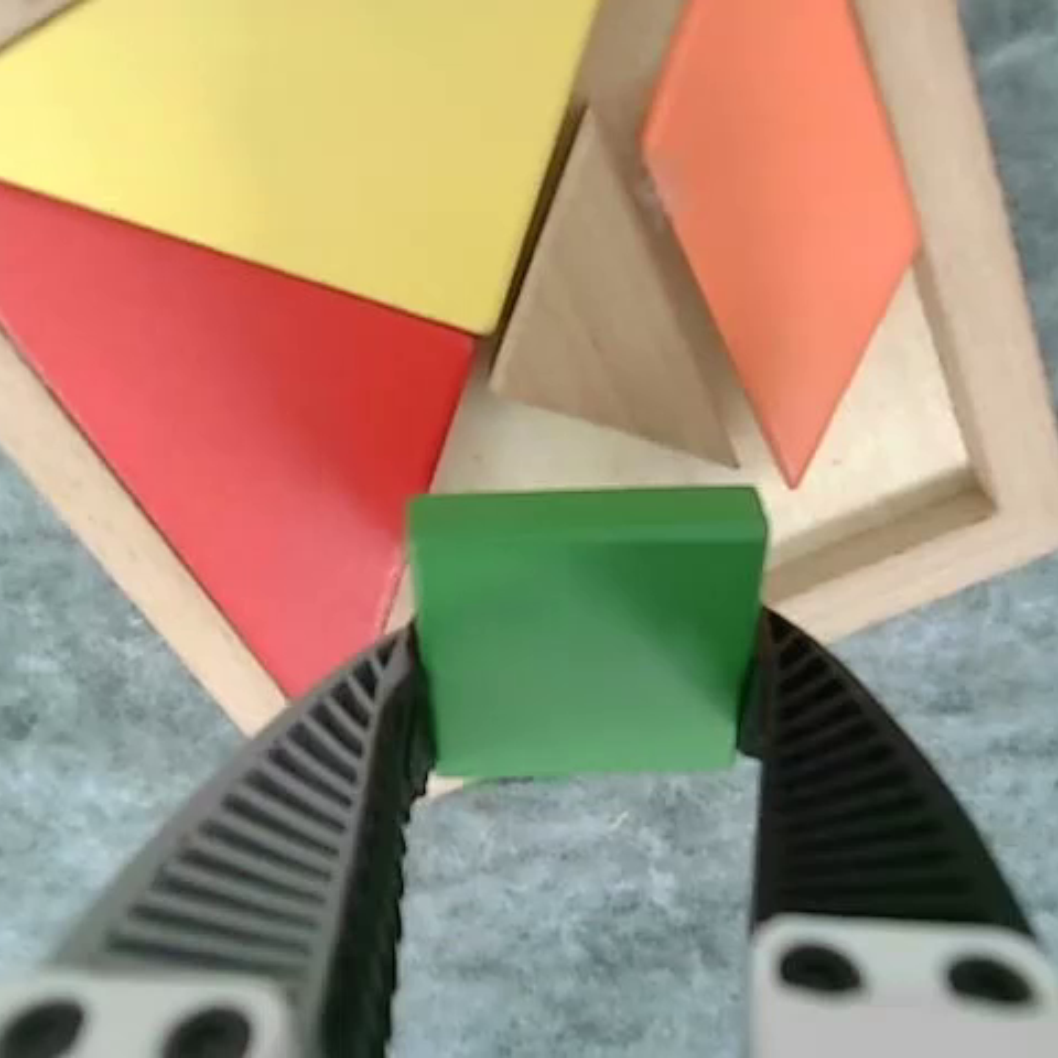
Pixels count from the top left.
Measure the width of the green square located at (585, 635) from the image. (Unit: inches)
Roughly 1.5 inches
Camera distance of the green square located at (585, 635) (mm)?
Roughly 111 millimetres
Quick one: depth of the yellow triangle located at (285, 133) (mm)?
Roughly 105 millimetres
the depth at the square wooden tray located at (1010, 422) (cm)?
Roughly 12.8 centimetres
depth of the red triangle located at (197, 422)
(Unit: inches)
Roughly 4.8 inches
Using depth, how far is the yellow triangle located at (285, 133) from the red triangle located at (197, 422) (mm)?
Roughly 37 millimetres
